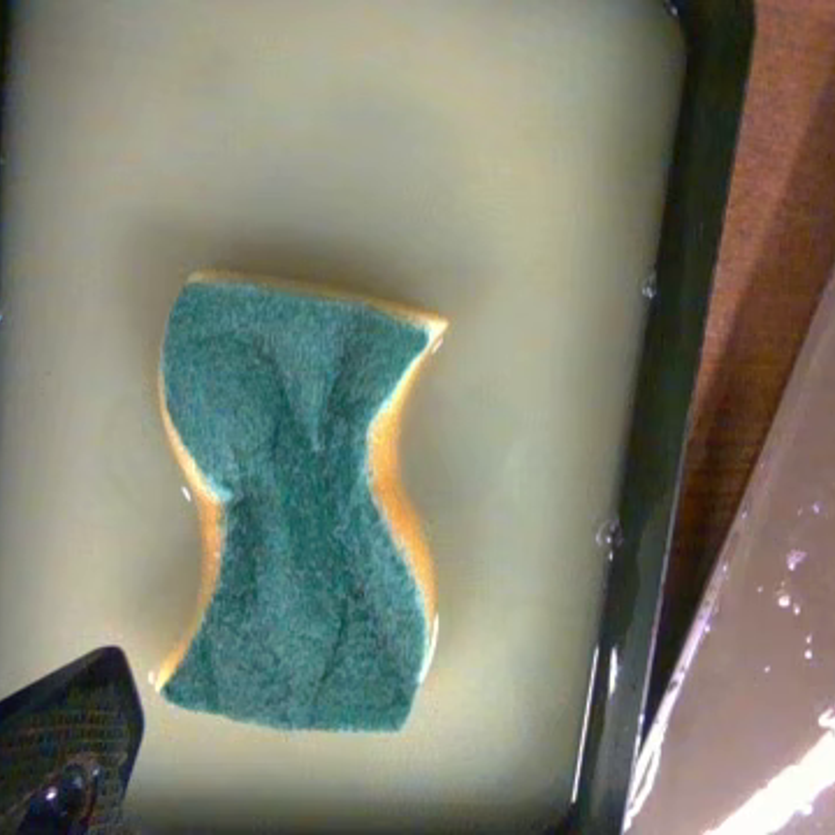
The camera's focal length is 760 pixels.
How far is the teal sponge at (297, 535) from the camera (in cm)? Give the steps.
True span ≈ 11.4 cm
Endpoints: (292, 730), (305, 292)
Apparent span = sqrt((305 - 292)^2 + (730 - 292)^2) = 438 px
Depth = focal length * true span / apparent span = 760 * 11.4 / 438 = 19.8 cm
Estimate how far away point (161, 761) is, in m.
0.22
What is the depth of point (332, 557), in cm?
19.6
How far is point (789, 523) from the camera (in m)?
0.26
